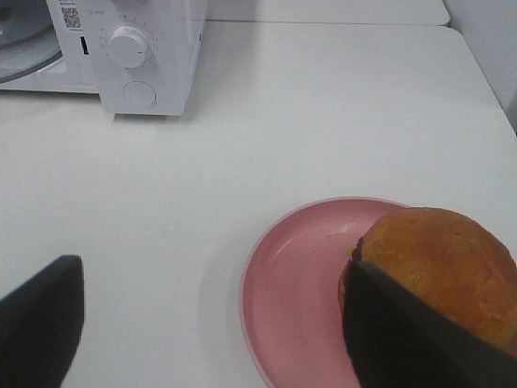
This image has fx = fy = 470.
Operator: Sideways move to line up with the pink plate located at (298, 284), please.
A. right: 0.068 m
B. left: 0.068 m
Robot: A
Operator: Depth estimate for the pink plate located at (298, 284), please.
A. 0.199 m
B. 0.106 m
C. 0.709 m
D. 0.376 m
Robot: D
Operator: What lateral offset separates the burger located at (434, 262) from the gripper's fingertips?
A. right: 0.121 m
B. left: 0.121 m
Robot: A
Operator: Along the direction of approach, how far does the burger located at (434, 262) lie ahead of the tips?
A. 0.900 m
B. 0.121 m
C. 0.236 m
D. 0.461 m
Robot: B
